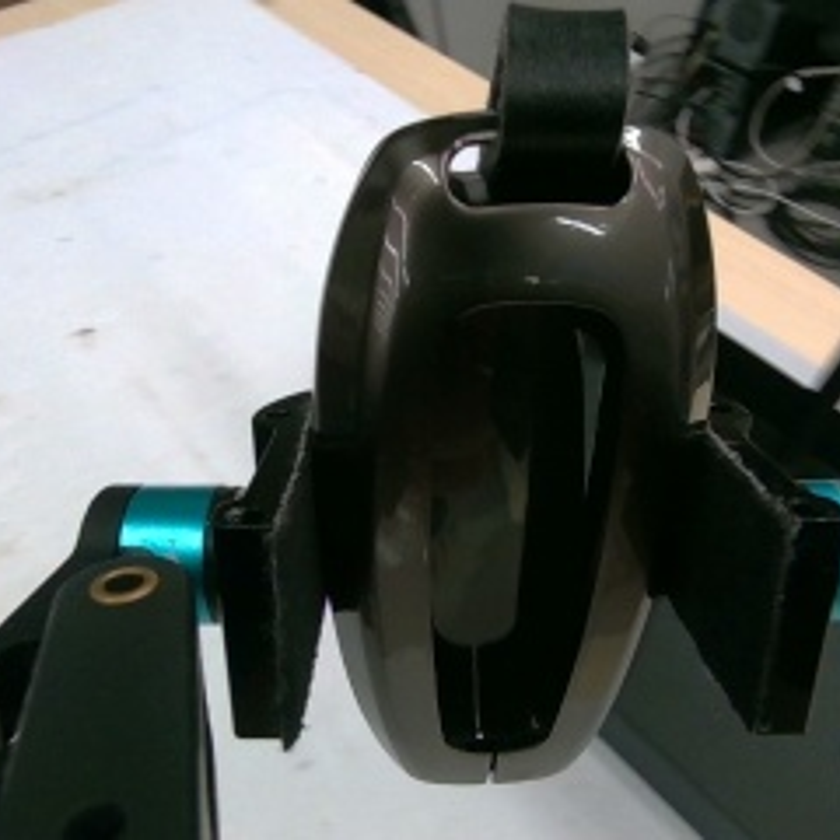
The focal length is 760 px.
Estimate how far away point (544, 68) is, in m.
0.071
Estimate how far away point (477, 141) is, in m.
0.076
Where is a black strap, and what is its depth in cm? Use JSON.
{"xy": [565, 82], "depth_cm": 7.1}
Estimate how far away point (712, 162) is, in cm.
153.8
